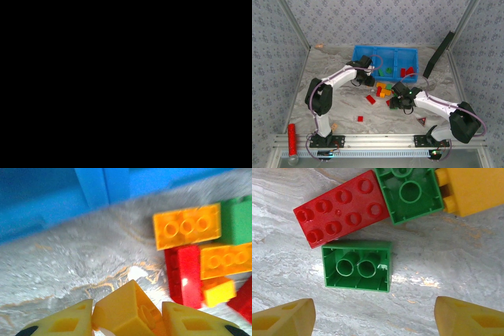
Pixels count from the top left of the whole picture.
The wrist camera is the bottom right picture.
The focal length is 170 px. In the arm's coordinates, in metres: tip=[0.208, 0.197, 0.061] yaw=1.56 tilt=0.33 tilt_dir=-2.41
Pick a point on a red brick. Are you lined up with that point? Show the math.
Red brick: pixel (342, 214)
Going straight down, the gripper lands at: (384, 283)
Error right in the image ≈ -0.028 m
Error up in the image ≈ 0.048 m
Image right, in the arm's axes = (cos(yaw), sin(yaw)) = (cos(1.56), sin(1.56)) = (0.011, 1.000)
Image up, in the arm's axes = (-sin(yaw), cos(yaw)) = (-1.000, 0.011)
Move = error right · image right + error up · image up = -0.028 · (0.011, 1.000) + 0.048 · (-1.000, 0.011) = (-0.048, -0.027) m
New position = tip + move = (0.208, 0.197) + (-0.048, -0.027) = (0.160, 0.170) m
Length of the move = √((-0.048)² + (-0.027)²) = 0.055 m
Lined up (within 0.02 m)? 0.055 ≥ 0.02, so no
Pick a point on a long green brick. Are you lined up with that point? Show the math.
Long green brick: pixel (405, 176)
Going straight down, the gripper lands at: (384, 283)
Error right in the image ≈ 0.014 m
Error up in the image ≈ 0.069 m
Image right, in the arm's axes = (cos(yaw), sin(yaw)) = (cos(1.56), sin(1.56)) = (0.011, 1.000)
Image up, in the arm's axes = (-sin(yaw), cos(yaw)) = (-1.000, 0.011)
Move = error right · image right + error up · image up = 0.014 · (0.011, 1.000) + 0.069 · (-1.000, 0.011) = (-0.069, 0.015) m
New position = tip + move = (0.208, 0.197) + (-0.069, 0.015) = (0.139, 0.212) m
Length of the move = √((-0.069)² + 0.015²) = 0.071 m
Lined up (within 0.02 m)? 0.071 ≥ 0.02, so no
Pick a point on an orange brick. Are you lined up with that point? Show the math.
Orange brick: pixel (478, 176)
Going straight down, the gripper lands at: (384, 283)
Error right in the image ≈ 0.049 m
Error up in the image ≈ 0.067 m
Image right, in the arm's axes = (cos(yaw), sin(yaw)) = (cos(1.56), sin(1.56)) = (0.011, 1.000)
Image up, in the arm's axes = (-sin(yaw), cos(yaw)) = (-1.000, 0.011)
Move = error right · image right + error up · image up = 0.049 · (0.011, 1.000) + 0.067 · (-1.000, 0.011) = (-0.066, 0.050) m
New position = tip + move = (0.208, 0.197) + (-0.066, 0.050) = (0.142, 0.247) m
Length of the move = √((-0.066)² + 0.050²) = 0.083 m
Lined up (within 0.02 m)? 0.083 ≥ 0.02, so no
